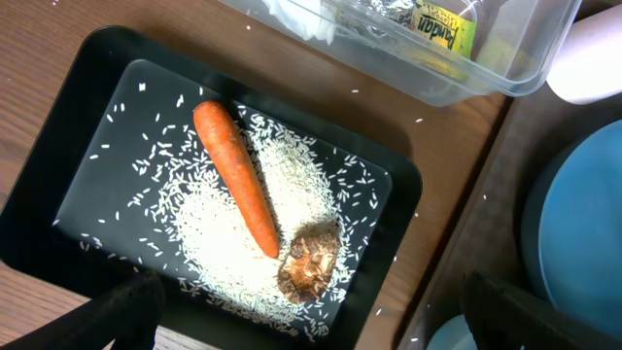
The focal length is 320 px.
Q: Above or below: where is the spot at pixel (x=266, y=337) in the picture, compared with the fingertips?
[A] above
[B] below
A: B
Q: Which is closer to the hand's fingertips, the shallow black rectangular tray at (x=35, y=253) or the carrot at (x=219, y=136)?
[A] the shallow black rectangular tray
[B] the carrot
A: B
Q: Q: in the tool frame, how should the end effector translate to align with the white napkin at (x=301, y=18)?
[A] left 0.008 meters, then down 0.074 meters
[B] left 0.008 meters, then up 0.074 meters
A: B
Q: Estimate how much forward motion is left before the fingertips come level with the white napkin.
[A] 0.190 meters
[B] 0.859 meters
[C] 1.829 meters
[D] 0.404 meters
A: A
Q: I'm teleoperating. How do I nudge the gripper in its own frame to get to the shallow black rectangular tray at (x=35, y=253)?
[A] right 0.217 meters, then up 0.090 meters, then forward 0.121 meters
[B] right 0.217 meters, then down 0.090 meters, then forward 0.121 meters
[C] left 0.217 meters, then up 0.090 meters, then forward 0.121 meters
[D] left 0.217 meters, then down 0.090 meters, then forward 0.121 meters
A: D
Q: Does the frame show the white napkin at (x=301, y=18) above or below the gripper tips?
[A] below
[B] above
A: B
